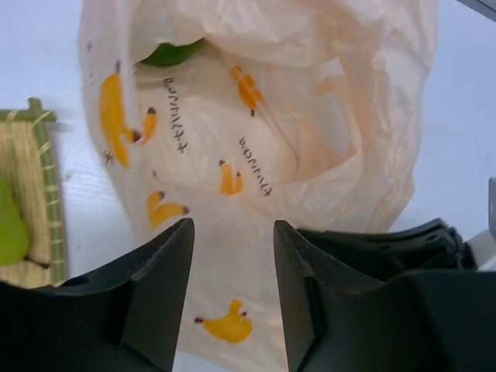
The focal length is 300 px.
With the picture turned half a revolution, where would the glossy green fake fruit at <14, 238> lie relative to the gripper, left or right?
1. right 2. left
1
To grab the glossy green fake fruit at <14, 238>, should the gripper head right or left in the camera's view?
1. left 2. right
1
